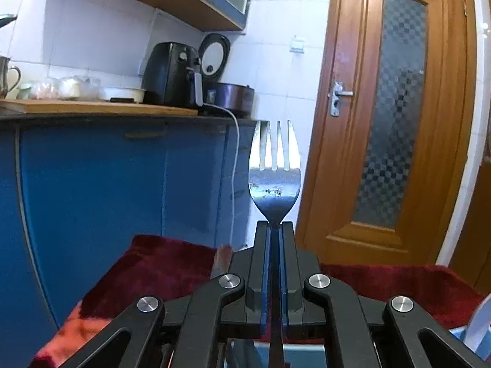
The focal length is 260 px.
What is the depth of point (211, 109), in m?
1.15
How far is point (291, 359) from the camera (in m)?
0.12
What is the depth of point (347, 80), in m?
1.29
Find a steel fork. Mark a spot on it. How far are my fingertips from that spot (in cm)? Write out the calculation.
Where the fingertips would meet: pixel (276, 228), depth ≈ 13.1 cm
Steel fork: pixel (274, 184), depth ≈ 12.0 cm
Ahead = object depth - fingertip depth = 12.0 - 13.1 = -1.1 cm
Right of the fingertips ≈ -0.1 cm
Down from the fingertips ≈ -2.3 cm
Distance = sqrt(ahead^2 + right^2 + down^2) = sqrt((-1.1)^2 + (-0.1)^2 + (-2.3)^2) = 2.6 cm
